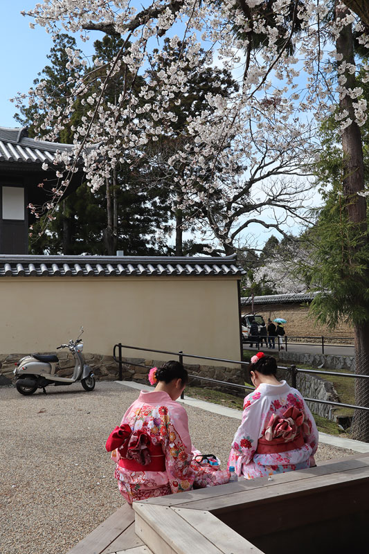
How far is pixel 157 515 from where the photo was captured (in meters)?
1.99

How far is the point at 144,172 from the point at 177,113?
8.92 feet

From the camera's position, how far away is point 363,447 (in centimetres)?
518

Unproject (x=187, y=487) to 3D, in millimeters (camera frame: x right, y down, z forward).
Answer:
(18, 1118, 2508)

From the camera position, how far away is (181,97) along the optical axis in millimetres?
19297

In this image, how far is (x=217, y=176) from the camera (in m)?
18.3

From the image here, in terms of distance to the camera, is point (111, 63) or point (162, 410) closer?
point (162, 410)

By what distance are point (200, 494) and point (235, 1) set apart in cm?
471

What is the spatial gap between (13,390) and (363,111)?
835cm

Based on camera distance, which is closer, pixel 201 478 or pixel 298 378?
pixel 201 478

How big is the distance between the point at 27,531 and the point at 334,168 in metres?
8.31

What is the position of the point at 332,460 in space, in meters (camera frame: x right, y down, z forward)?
(0.88, 1.10, 2.81)

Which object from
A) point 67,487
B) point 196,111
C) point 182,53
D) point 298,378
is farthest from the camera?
point 196,111

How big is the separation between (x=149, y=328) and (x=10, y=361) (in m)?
3.16

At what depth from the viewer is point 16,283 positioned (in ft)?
33.9

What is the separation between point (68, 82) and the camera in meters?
6.56

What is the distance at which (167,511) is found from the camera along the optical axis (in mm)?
2023

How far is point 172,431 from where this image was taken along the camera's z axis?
2480mm

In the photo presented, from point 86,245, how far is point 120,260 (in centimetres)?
1036

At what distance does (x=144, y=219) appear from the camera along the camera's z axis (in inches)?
866

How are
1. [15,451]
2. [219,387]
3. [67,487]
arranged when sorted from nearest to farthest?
[67,487]
[15,451]
[219,387]

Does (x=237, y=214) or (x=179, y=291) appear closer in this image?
(x=179, y=291)

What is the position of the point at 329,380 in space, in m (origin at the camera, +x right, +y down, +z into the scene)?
(4.35, 3.09, 14.09)
